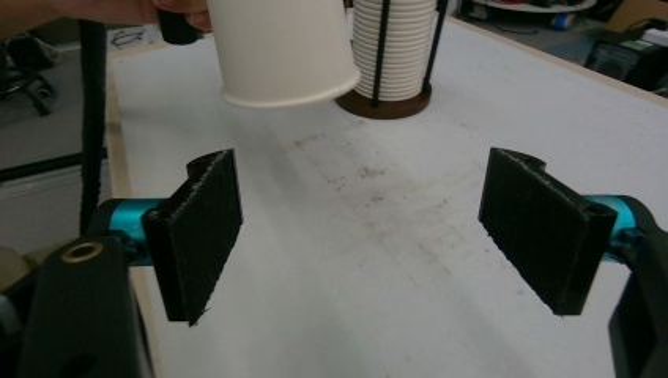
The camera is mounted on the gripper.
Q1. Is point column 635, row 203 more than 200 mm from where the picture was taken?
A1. no

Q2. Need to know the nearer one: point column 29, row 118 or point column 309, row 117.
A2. point column 309, row 117

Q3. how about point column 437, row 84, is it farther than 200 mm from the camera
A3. yes

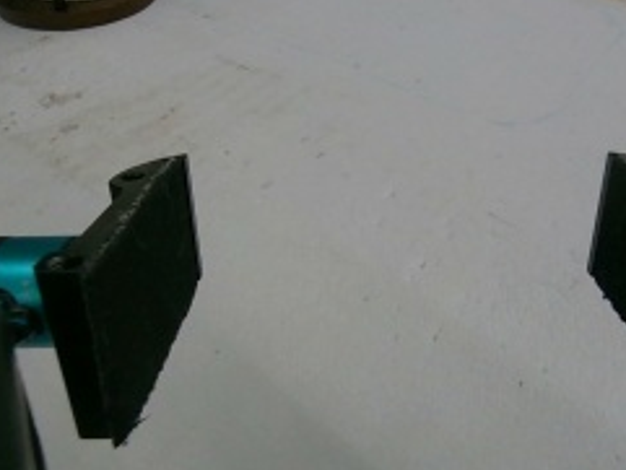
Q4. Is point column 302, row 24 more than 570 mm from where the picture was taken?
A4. no

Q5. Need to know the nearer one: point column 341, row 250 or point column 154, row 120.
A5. point column 341, row 250

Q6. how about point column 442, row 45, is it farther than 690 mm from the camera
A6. no

